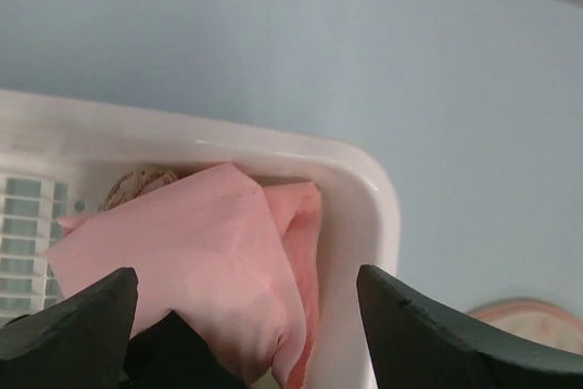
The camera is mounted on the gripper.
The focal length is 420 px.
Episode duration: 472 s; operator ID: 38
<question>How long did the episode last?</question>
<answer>The episode lasted 472 s.</answer>
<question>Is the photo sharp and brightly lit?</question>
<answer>No, it's rather dim and a little soft.</answer>
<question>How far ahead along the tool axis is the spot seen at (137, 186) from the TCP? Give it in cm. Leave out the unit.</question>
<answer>9.5</answer>
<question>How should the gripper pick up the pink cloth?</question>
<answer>Pinch a raised fold of the cloth gently and lift it slowly so that it doesn't snag.</answer>
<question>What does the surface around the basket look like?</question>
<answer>It's a plain, smooth surface in a pale blue-grey colour.</answer>
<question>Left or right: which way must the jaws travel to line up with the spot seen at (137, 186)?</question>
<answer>left</answer>
